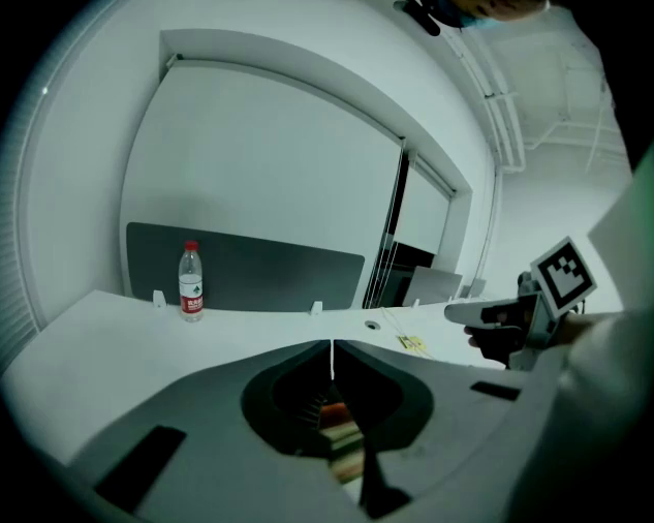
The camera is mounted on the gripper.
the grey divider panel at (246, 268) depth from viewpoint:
429 millimetres.
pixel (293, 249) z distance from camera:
468 millimetres.
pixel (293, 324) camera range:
486 millimetres.
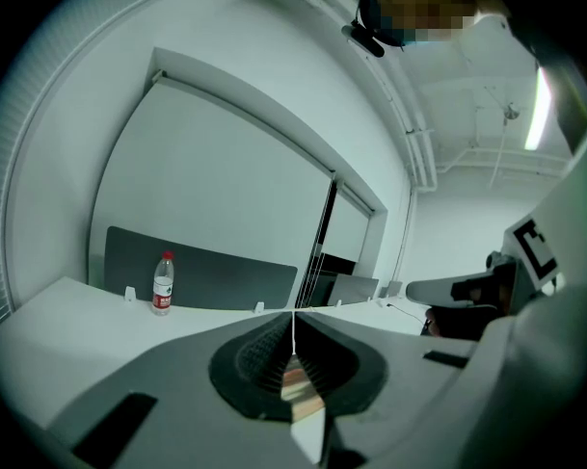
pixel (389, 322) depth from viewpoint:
825 millimetres.
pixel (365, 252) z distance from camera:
1522 millimetres.
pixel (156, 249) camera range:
371 millimetres.
